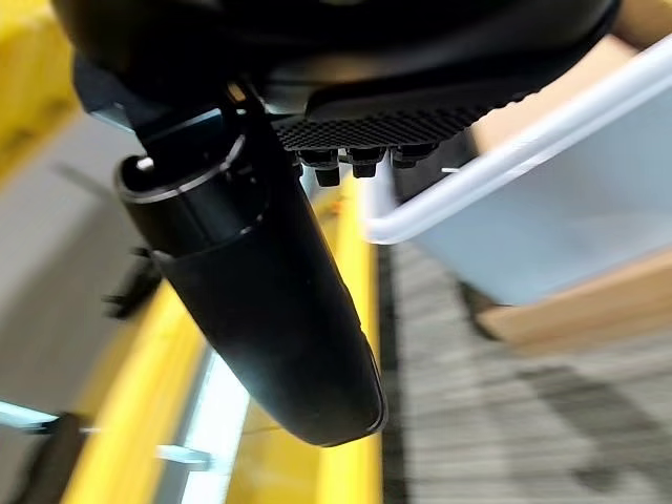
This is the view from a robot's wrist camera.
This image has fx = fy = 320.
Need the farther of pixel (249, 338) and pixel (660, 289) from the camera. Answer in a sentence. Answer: Pixel (660, 289) is more distant.
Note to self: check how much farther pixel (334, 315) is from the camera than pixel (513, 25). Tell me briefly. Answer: By about 29 mm.
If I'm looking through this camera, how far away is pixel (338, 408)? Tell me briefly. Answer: Looks like 87 mm.
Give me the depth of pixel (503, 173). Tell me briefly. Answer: 306 mm.
